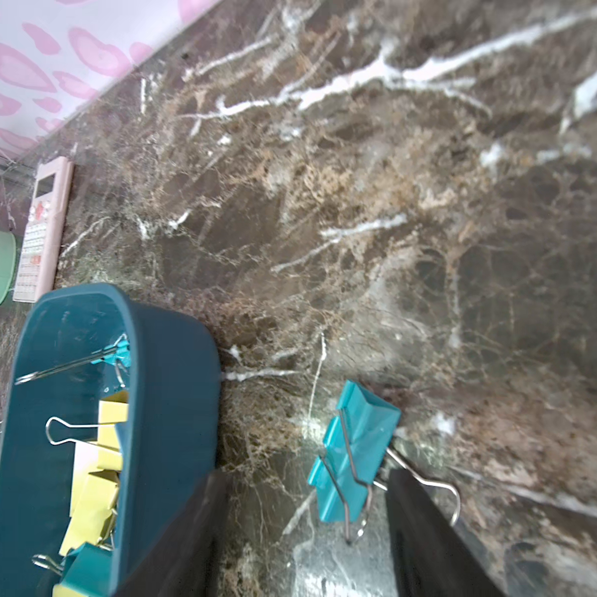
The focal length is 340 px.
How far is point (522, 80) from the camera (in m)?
0.14
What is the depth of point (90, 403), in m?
0.27
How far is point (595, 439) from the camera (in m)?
0.11
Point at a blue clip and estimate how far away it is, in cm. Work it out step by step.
Position in the image: (369, 415)
Endpoints: (324, 446), (379, 467)
Size in the image = sqrt((379 - 324)^2 + (467 - 446)^2) = 59 px
True size: about 2.5 cm
Distance from the camera = focal length * true size / size in the image = 340 * 2.5 / 59 = 14.4 cm
